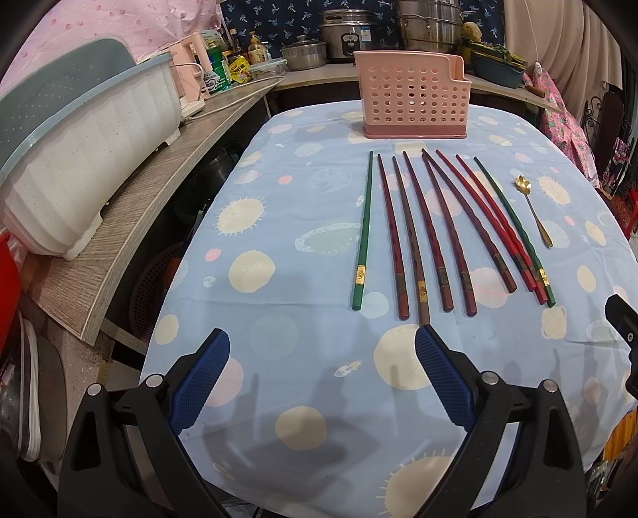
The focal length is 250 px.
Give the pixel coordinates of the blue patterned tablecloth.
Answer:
(279,303)

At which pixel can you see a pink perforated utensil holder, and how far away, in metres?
[413, 100], 0.300 metres

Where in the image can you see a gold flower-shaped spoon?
[536,211]

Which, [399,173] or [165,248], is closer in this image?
[399,173]

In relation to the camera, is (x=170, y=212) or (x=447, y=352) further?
(x=170, y=212)

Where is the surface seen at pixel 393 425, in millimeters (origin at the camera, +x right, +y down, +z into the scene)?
(49, 113, 132)

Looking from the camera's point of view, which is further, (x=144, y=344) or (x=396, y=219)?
(x=144, y=344)

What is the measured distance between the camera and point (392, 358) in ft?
0.54

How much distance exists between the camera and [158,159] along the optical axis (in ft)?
1.11

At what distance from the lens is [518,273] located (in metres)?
0.18

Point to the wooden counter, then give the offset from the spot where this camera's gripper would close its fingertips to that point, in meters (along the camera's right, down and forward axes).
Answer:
(132, 223), offset (-0.220, -0.075, 0.093)

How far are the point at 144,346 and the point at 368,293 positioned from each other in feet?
1.02

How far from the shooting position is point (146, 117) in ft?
0.90

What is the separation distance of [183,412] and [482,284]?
227 mm

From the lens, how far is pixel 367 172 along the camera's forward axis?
0.30m

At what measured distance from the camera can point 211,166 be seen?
22.05 inches

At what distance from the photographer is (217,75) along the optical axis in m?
0.66

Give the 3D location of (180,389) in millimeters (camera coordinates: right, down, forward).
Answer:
(-48, 45, 65)

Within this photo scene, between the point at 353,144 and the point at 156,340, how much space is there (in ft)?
1.25

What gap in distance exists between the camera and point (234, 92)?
56.8 cm

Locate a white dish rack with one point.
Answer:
(80, 159)

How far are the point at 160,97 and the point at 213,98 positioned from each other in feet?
1.24
